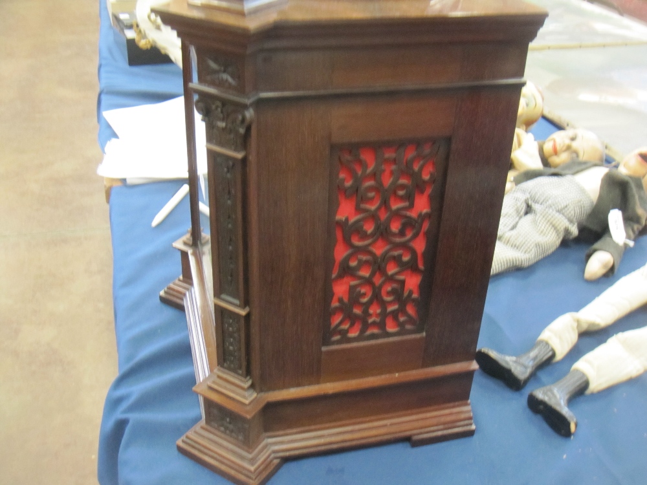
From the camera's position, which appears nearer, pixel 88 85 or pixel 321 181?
pixel 321 181

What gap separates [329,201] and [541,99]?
3.46 feet

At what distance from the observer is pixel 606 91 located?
1.98m

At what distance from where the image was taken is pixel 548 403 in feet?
2.71

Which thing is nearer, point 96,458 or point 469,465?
point 469,465

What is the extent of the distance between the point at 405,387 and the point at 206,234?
45 cm

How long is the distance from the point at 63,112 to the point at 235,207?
2.67 meters

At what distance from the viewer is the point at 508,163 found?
676mm

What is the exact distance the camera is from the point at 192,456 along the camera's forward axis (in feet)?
2.49

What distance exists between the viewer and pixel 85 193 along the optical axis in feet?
7.69

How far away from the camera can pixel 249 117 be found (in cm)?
55

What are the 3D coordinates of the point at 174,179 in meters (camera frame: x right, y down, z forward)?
(-0.34, -0.14, 1.37)

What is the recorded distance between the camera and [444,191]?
67cm

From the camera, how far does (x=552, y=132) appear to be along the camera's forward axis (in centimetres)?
169

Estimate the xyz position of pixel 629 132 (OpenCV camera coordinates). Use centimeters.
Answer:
(85, -31, 169)

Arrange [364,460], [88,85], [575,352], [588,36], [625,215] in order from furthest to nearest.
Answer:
1. [88,85]
2. [588,36]
3. [625,215]
4. [575,352]
5. [364,460]

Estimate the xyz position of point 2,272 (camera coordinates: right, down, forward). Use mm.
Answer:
(-994, 93, 1890)

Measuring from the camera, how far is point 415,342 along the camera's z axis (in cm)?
75

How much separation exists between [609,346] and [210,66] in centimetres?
73

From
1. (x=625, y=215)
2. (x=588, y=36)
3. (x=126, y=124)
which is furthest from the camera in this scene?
(x=588, y=36)

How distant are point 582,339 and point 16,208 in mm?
1984

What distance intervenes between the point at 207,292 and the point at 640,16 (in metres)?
3.24

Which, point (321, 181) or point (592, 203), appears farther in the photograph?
point (592, 203)
